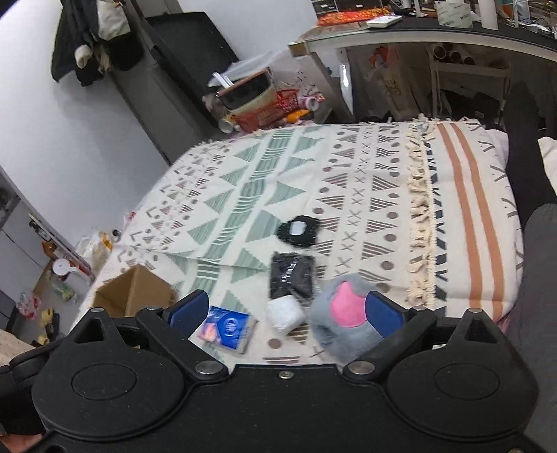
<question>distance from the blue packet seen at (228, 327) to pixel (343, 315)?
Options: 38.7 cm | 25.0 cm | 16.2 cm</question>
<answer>16.2 cm</answer>
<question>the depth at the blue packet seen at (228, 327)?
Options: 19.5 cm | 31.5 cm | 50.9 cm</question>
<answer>31.5 cm</answer>
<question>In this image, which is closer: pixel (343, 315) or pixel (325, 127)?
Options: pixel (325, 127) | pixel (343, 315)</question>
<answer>pixel (343, 315)</answer>
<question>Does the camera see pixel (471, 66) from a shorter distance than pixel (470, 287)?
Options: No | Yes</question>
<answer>No</answer>
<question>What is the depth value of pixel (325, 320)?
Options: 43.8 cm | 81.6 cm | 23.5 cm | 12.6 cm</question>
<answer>23.5 cm</answer>
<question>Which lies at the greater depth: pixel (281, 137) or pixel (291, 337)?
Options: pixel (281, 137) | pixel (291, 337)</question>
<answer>pixel (281, 137)</answer>
